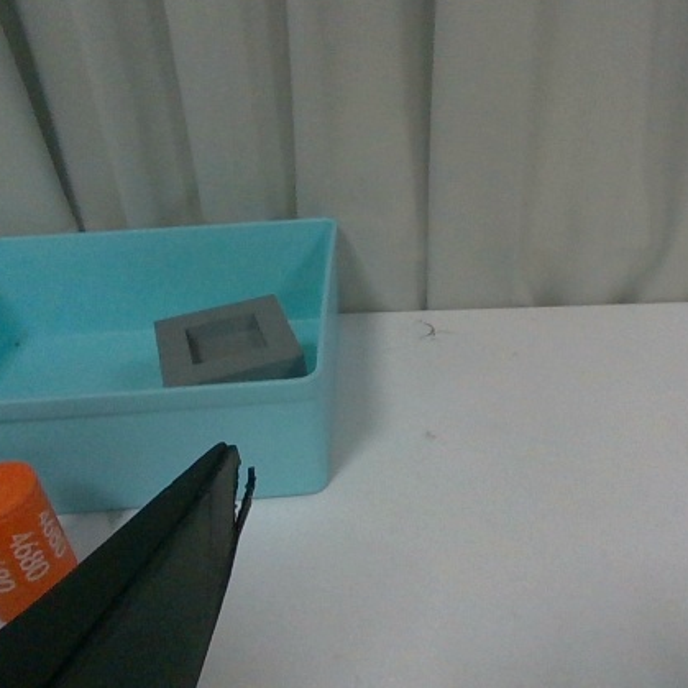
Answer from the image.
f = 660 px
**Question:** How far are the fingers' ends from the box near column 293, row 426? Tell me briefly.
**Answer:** Something like 0.32 metres.

